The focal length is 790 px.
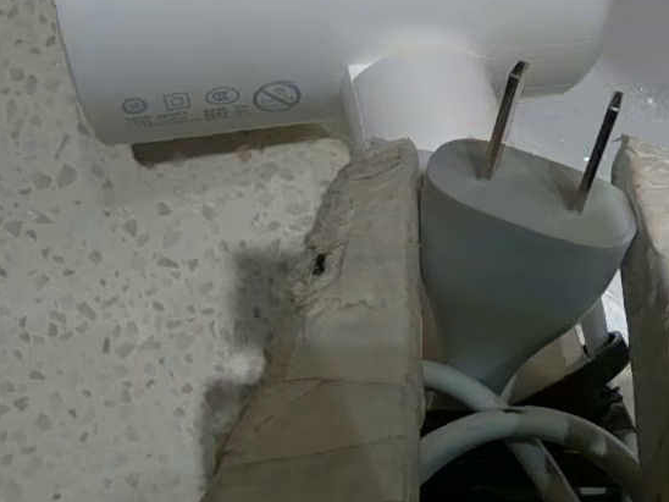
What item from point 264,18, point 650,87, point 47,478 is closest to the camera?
point 264,18

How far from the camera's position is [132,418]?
222 millimetres

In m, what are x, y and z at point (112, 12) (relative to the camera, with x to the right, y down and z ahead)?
(-0.045, -0.049, 0.167)

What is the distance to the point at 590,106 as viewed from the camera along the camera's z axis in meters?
0.370

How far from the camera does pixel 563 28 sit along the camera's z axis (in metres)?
0.177

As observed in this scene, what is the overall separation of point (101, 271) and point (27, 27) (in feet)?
0.243

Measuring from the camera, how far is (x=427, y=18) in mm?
174

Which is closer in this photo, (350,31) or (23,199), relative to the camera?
(350,31)

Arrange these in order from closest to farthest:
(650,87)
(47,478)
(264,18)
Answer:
(264,18)
(47,478)
(650,87)

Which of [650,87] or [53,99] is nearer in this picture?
[53,99]

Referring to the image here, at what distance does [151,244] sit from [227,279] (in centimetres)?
2.3

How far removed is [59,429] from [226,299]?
5.5 cm

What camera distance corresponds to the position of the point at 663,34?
373 mm

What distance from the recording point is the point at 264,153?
229 mm

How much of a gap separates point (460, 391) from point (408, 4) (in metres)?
0.090

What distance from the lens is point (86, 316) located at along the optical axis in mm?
226

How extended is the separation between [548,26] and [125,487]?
0.161m

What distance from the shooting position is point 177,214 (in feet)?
0.747

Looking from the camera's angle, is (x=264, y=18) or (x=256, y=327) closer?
(x=264, y=18)

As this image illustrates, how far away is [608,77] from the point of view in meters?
0.374

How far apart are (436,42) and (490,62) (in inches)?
0.57

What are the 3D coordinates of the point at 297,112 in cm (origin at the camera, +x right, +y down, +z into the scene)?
(-0.8, -3.4, 19.2)

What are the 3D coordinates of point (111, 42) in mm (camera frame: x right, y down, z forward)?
(-46, -44, 170)
